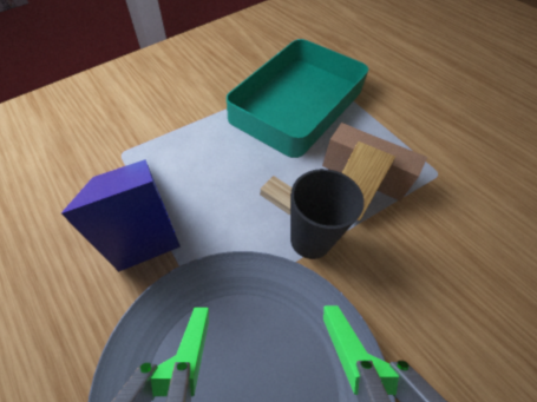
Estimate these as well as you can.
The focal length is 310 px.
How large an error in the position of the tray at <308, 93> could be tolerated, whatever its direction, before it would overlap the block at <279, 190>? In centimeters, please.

Approx. 5.2cm.

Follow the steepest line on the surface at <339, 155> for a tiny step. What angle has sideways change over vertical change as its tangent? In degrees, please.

Approx. 0 degrees.

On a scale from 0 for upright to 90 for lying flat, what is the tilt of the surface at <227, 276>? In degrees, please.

Approx. 66 degrees.

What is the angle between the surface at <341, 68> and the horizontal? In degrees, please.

Approx. 90 degrees.

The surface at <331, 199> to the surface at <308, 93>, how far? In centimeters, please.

Approx. 25.5cm.

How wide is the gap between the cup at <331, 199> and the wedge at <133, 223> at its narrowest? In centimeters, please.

Approx. 12.4cm.

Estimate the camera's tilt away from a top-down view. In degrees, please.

Approx. 34 degrees.

